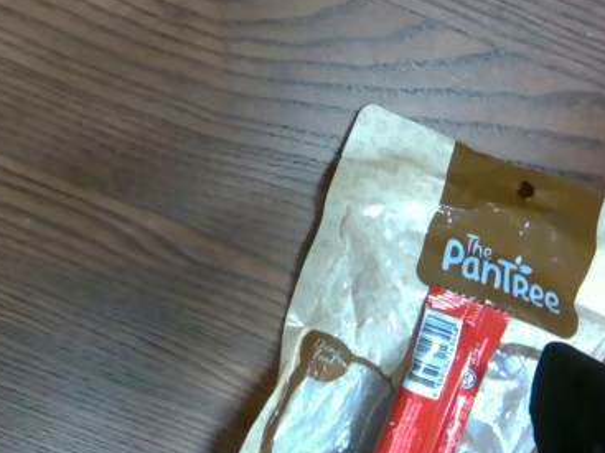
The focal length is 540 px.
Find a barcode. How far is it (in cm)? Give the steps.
Location: (440, 328)
Opposite edges: (420, 395), (445, 314)
Apparent size = √((445 - 420)² + (395 - 314)²) = 85 px
Real size ≈ 3.3 cm
Distance from the camera = focal length × real size / apparent size = 540 × 3.3 / 85 = 21.0 cm
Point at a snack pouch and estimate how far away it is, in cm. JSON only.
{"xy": [447, 218], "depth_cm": 22.0}
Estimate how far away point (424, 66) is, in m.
0.23
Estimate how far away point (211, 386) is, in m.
0.24
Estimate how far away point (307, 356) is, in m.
0.23
